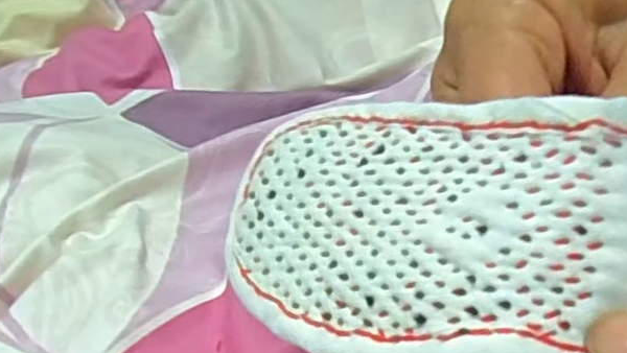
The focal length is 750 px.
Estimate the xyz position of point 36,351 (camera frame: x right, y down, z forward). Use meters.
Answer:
(-0.095, 0.060, 0.257)

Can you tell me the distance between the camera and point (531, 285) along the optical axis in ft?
0.463

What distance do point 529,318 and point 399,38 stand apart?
334mm

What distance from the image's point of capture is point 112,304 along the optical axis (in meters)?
0.264

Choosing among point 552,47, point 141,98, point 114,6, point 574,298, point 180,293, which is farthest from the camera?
point 114,6

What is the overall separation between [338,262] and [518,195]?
42mm

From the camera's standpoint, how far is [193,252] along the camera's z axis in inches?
11.96

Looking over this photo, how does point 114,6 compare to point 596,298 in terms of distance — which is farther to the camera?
point 114,6

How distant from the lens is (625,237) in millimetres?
142

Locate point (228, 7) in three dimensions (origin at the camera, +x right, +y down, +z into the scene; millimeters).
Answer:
(-49, -98, 447)

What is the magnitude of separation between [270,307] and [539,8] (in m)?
0.098

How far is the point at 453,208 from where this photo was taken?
15.2 cm

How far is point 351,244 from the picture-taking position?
163mm

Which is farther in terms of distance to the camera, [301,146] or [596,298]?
[301,146]

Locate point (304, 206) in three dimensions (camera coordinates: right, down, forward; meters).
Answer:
(-0.002, 0.007, 0.176)

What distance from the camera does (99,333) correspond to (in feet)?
0.841

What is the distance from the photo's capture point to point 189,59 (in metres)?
0.443

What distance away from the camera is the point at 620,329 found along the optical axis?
13.6cm

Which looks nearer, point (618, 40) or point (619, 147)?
point (619, 147)

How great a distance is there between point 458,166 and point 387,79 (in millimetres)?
282

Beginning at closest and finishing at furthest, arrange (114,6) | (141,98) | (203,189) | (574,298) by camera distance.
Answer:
1. (574,298)
2. (203,189)
3. (141,98)
4. (114,6)

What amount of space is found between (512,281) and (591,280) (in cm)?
1.5

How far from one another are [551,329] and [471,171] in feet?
0.118
